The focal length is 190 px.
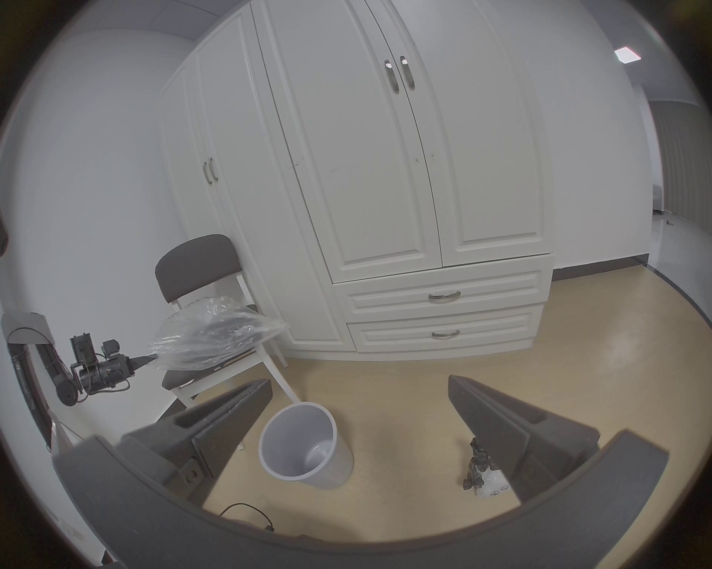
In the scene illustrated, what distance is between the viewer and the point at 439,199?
1.650 feet

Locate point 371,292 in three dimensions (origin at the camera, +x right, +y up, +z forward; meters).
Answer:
(0.057, -0.027, 0.697)

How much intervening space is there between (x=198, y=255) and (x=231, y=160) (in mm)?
417

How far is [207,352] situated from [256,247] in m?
0.46

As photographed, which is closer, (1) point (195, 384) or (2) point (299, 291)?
(1) point (195, 384)

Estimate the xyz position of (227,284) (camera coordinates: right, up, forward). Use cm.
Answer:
(-68.3, 0.5, 90.2)

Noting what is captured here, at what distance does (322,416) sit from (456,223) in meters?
0.69

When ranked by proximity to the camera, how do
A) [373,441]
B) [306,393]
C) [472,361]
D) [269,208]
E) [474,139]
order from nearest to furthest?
1. [474,139]
2. [373,441]
3. [269,208]
4. [472,361]
5. [306,393]

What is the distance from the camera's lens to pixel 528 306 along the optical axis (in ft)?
1.83

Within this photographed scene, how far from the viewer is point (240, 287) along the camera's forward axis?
2.620 feet

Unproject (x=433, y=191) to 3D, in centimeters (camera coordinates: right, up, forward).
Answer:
(22.3, 26.9, 49.7)

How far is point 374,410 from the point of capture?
65.8 centimetres

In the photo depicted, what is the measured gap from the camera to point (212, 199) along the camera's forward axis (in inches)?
27.05

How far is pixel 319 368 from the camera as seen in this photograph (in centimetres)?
94.3

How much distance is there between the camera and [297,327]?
90.8cm

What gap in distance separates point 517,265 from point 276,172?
2.829ft

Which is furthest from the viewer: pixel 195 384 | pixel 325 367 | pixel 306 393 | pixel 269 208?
pixel 325 367

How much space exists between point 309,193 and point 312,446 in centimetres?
87.6

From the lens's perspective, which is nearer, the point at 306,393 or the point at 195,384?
the point at 195,384

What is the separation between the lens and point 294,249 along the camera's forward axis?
0.70m

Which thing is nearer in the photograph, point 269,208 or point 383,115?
point 383,115

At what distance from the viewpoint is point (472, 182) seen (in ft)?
1.49

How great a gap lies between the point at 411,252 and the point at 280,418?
0.66 m
